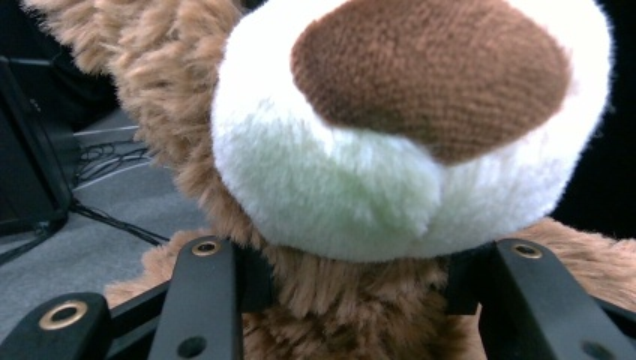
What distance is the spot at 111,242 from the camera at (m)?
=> Somewhere near 1.411 m.
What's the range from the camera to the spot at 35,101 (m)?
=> Roughly 1.365 m.
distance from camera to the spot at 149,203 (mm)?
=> Roughly 1633 mm.
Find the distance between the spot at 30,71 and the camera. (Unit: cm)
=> Close to 138.5 cm.
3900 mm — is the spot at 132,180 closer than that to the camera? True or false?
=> true
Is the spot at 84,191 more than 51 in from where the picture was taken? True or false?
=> true
